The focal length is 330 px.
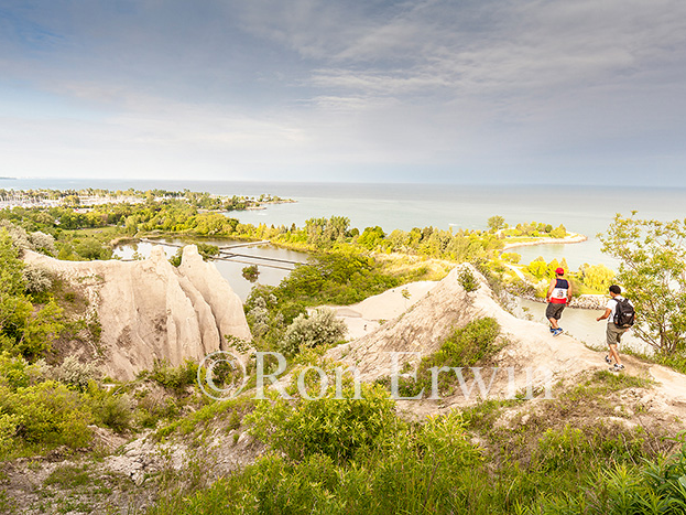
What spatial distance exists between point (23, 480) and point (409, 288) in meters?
32.7

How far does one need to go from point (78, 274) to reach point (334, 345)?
50.7 feet

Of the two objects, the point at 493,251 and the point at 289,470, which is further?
the point at 493,251

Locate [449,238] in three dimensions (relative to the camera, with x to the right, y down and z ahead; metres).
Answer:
(21.63, -3.70, 67.10)

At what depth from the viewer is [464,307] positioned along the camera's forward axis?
11.5 metres

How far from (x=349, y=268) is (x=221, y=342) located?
26.3 metres

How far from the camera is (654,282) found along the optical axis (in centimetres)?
858

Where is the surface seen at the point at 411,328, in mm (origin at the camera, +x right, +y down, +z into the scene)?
(2558, 2668, 12405)

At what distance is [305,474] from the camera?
3516 mm

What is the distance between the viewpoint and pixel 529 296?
47.3 meters

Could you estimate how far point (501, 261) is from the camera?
57720mm

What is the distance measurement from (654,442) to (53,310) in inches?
806

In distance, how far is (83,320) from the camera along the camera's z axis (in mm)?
16863

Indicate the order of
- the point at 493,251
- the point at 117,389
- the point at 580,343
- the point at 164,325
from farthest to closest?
the point at 493,251 → the point at 164,325 → the point at 117,389 → the point at 580,343

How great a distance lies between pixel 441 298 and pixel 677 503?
34.5 feet

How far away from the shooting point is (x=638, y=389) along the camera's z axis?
5888mm

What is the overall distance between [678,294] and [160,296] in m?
23.3

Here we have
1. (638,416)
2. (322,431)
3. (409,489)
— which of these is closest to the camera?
(409,489)

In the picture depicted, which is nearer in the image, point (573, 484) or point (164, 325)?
point (573, 484)

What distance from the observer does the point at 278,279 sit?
5623 centimetres

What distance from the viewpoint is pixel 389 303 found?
3413 centimetres

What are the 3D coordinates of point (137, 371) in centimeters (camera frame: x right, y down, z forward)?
(-1103, 610, 1743)

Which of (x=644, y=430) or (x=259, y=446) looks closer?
(x=644, y=430)
